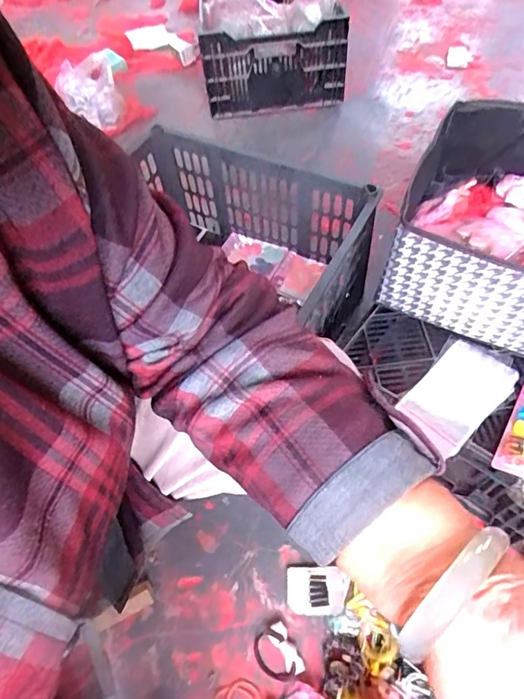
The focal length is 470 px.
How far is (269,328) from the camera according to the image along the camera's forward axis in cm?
28.3

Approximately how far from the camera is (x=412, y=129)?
53.48 inches

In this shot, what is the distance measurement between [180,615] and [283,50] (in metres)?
1.487

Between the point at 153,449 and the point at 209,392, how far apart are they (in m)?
0.149

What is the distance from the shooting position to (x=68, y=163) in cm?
20.0

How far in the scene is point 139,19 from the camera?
6.823 feet

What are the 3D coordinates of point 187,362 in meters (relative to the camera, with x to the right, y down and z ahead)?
(-0.046, 0.008, 0.287)

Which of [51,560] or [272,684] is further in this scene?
[272,684]

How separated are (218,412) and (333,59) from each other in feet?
4.833

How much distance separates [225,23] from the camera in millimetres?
1486

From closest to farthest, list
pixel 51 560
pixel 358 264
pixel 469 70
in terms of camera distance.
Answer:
pixel 51 560, pixel 358 264, pixel 469 70

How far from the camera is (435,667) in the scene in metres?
0.207

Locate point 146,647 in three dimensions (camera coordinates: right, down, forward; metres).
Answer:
(-0.169, 0.435, 0.681)

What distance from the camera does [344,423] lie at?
9.85 inches

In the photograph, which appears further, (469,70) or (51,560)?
(469,70)

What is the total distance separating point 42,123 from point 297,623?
70.6 cm

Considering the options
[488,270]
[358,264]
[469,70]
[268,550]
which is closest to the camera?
[488,270]

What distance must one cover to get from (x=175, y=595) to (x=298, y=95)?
1429mm

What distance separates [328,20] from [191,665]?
162.3 cm

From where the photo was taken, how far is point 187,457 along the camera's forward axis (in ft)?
1.274

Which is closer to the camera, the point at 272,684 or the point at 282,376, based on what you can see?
the point at 282,376

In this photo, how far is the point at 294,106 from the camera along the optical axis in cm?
145.1

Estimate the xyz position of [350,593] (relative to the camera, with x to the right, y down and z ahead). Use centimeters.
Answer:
(12.6, 34.7, 66.4)
